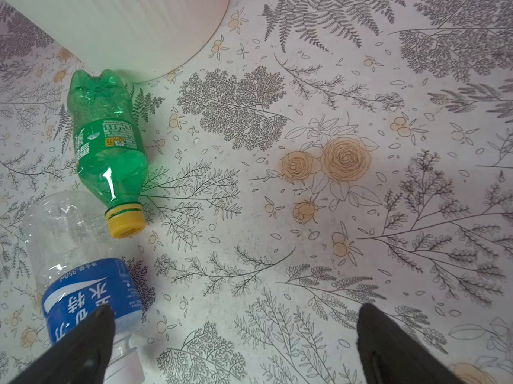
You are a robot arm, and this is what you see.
**Question:** Suppose the green bottle at 112,162 were carried across to the other side of the gripper. Would the gripper then be to the right of it, as the camera sees it?
**Answer:** No

**Question:** Say someone nudges the yellow cap at 124,216 straight away from the middle of the picture. Would it slide left or right?
**Answer:** Left

